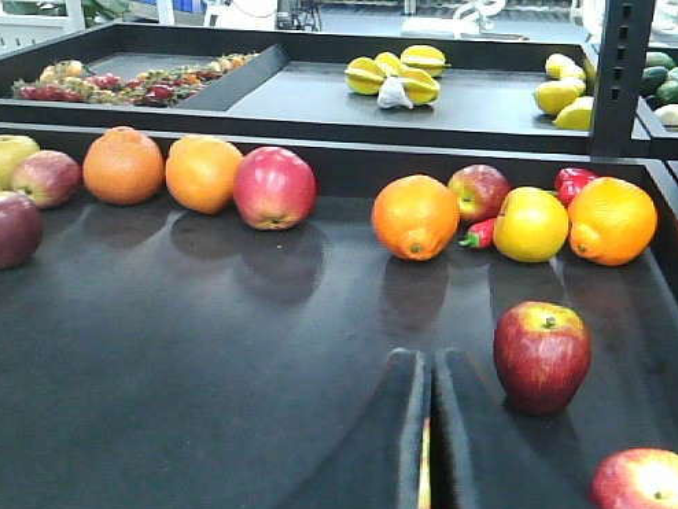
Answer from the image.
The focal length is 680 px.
the apple at pixel (540,356) z distance from camera: 49 centimetres
L/R of the apple at pixel (540,356) w.r.t. gripper: right
